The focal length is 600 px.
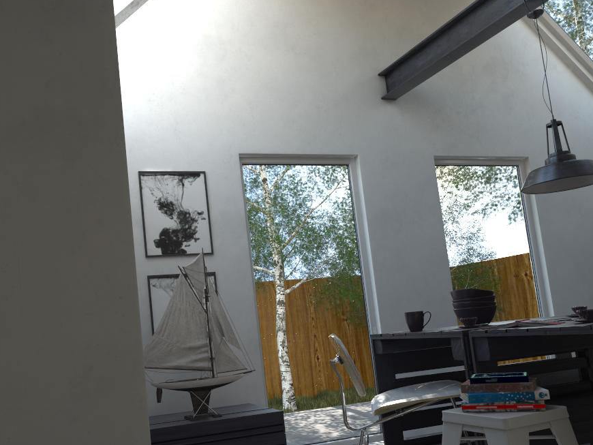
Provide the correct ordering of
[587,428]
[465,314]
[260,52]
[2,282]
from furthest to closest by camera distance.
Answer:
[260,52] > [465,314] > [587,428] > [2,282]

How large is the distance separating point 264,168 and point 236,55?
84cm

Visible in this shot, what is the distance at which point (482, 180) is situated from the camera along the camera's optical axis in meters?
5.30

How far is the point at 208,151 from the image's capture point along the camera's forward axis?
13.7 feet

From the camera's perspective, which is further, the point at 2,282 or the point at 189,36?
the point at 189,36

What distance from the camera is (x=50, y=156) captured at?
1948 mm

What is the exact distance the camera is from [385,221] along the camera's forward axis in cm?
470

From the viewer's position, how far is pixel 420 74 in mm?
4525

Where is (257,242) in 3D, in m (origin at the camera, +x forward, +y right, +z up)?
(4.30, -0.28, -0.14)

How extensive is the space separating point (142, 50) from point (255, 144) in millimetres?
1012

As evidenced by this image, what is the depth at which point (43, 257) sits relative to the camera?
6.14 ft

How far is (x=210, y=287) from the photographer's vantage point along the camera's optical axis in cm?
350

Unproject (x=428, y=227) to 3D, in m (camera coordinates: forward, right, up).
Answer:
(4.86, 1.01, -0.05)

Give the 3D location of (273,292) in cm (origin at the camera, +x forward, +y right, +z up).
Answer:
(427, -17, -50)

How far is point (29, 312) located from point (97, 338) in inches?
9.3

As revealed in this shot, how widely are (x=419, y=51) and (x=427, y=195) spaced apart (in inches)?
42.7

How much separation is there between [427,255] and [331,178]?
952 mm

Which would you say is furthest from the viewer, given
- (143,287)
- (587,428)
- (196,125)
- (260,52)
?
(260,52)

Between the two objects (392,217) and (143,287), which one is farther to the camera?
(392,217)

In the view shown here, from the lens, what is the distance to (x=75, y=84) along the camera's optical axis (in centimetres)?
204

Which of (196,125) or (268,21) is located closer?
(196,125)

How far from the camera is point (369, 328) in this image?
4.53 meters

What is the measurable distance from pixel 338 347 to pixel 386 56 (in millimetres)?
2796
